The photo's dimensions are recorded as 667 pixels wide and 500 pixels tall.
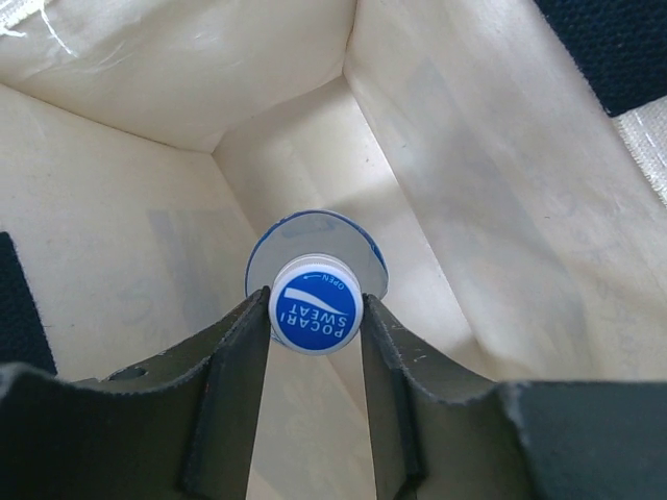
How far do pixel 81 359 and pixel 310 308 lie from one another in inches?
2.58

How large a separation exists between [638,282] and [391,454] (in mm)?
108

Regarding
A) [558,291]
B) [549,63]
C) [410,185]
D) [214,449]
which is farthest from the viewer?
[410,185]

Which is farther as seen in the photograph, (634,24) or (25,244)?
(25,244)

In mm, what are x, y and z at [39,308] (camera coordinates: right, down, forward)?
(-75, 14, 103)

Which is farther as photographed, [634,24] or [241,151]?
[241,151]

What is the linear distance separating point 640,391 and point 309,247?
0.434 feet

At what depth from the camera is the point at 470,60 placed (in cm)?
13.6

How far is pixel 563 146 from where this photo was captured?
122mm

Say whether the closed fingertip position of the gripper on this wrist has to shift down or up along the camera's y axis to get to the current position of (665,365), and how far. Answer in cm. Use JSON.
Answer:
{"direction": "down", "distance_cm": 2.1}

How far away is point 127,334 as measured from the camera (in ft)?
0.444

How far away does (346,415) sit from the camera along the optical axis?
31.3 cm

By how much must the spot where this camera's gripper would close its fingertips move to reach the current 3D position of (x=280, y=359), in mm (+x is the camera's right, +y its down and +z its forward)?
(-27, 51, 112)

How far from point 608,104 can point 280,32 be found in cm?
14.1

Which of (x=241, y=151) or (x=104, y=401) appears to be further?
(x=241, y=151)

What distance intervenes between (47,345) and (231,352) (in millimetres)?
52

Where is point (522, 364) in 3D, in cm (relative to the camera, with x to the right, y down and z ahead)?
(13.3, 7.8, 28.3)

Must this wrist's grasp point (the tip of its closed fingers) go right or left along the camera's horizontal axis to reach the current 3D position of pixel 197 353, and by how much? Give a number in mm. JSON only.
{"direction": "left", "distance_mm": 23}

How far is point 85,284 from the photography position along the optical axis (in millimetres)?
124

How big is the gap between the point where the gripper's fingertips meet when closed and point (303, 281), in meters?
0.029

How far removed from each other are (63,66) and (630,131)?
0.156m

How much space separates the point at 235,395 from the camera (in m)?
0.091

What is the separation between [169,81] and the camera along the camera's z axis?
0.559 ft

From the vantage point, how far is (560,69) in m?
0.101

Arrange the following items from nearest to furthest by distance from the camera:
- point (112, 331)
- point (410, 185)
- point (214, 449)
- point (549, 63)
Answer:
point (214, 449) → point (549, 63) → point (112, 331) → point (410, 185)

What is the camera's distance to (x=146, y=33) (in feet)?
0.425

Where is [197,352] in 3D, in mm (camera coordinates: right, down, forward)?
(-29, 22, 88)
